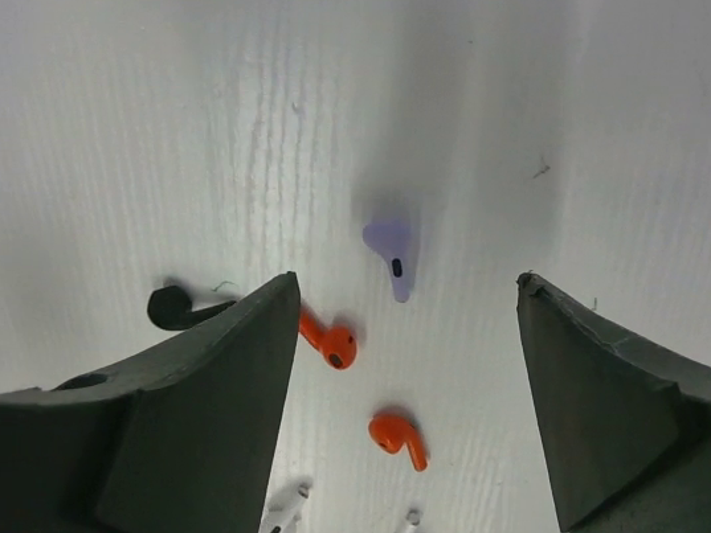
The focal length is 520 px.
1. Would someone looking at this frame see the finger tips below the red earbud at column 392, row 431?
no
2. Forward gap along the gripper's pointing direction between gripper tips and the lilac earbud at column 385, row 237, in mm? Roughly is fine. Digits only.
32
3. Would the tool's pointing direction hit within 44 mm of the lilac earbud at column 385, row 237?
yes
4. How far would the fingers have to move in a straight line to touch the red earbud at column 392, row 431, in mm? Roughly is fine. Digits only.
88
